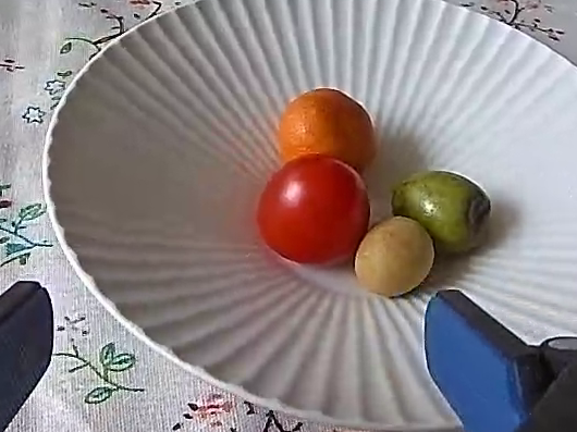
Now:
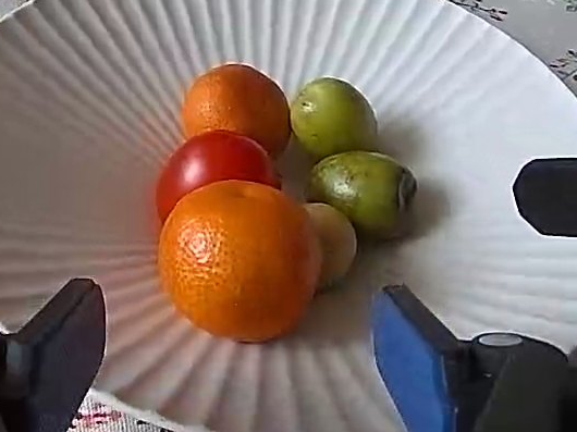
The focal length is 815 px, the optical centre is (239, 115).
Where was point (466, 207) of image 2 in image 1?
[531, 222]
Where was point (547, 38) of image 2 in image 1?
out of view
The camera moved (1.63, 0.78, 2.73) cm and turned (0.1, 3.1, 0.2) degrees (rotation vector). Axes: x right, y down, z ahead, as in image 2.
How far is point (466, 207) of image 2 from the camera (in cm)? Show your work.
Match in image 1: (531, 222)
Lens distortion: too large to triangulate
Depth ~ 24.7 cm
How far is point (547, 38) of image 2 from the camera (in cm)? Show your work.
Match in image 1: out of view, so can't triangulate
Depth ~ 37.9 cm
